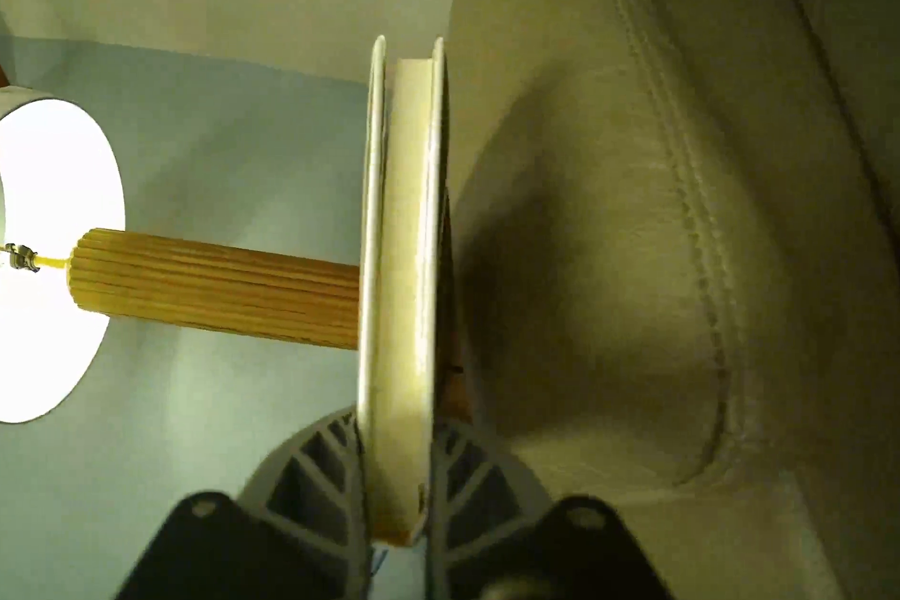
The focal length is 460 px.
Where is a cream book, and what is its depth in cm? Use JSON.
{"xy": [403, 168], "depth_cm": 11.9}
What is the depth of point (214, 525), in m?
0.074
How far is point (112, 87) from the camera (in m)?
1.165
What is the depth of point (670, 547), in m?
0.165
